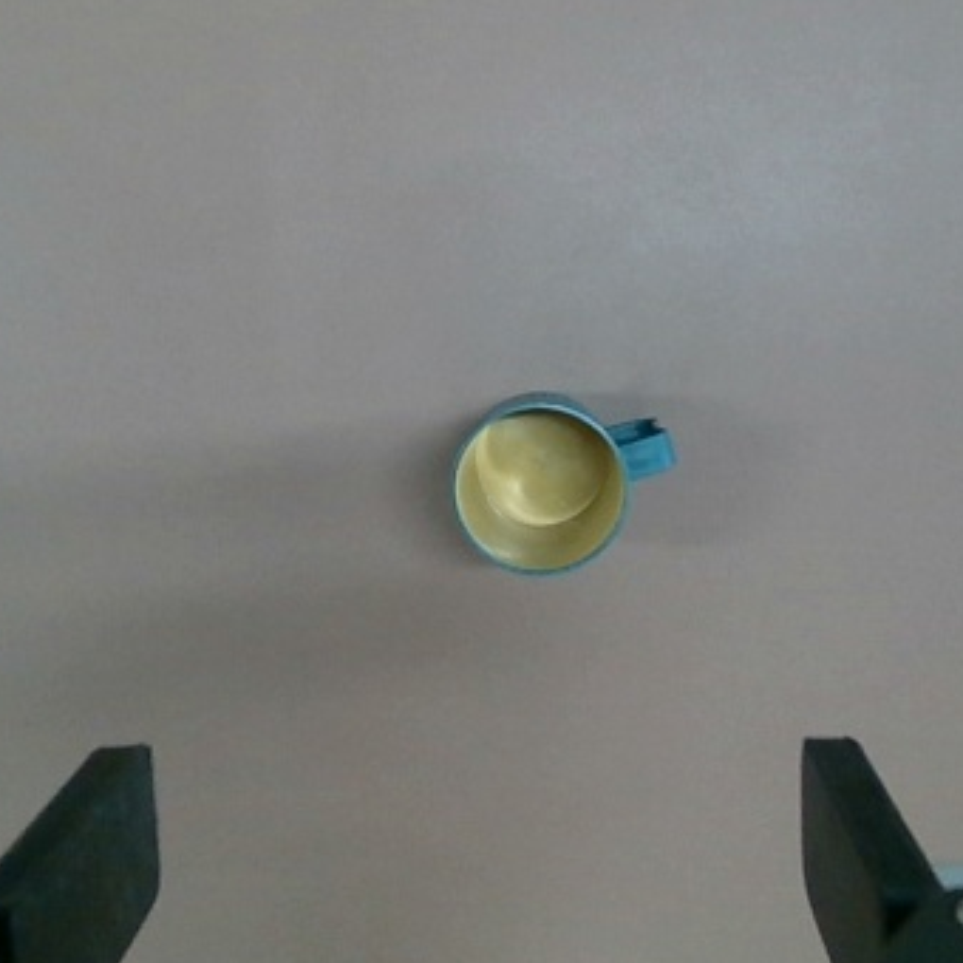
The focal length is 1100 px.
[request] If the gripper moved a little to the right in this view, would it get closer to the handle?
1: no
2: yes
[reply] 2
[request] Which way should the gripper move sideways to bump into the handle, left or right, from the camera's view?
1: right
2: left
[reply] 1
